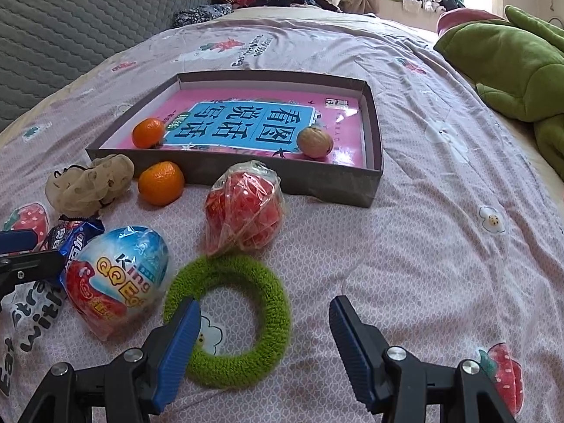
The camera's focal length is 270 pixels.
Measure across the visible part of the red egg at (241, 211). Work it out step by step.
True size ≈ 5.6 cm
Edges: (238, 163), (245, 252)
Size in the image = √((245 − 238)² + (252 − 163)²) = 89 px
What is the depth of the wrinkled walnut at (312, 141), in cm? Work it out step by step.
True size ≈ 3.3 cm
Edges: (300, 130), (327, 155)
Size in the image = √((327 − 300)² + (155 − 130)²) = 37 px
Depth = focal length × true size ÷ size in the image = 270 × 3.3 ÷ 37 = 24.1 cm
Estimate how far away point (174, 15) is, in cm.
97.2
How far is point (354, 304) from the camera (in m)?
0.156
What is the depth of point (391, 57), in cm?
46.9
